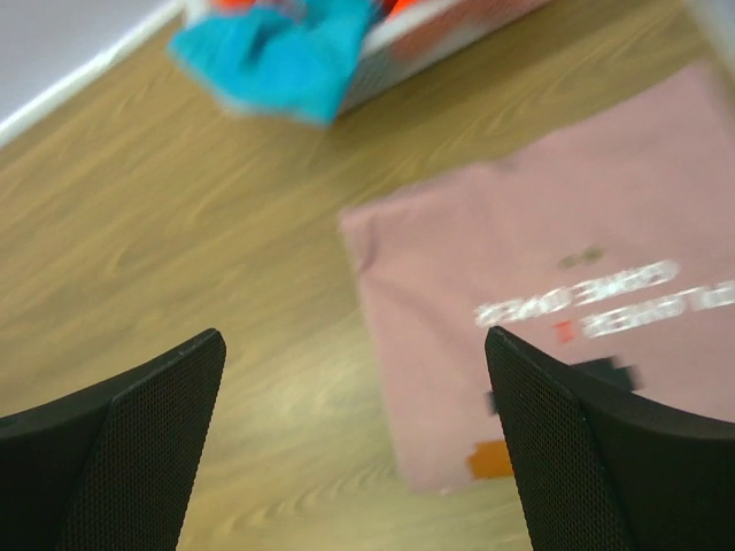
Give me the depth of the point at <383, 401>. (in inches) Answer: 13.8 in
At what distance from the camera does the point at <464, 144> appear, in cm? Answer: 35.6 cm
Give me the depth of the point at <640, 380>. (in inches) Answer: 10.6 in
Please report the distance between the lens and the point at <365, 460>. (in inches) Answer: 13.7 in
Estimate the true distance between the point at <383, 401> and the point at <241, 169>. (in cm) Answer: 25.3 cm
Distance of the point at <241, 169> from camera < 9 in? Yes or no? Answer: no
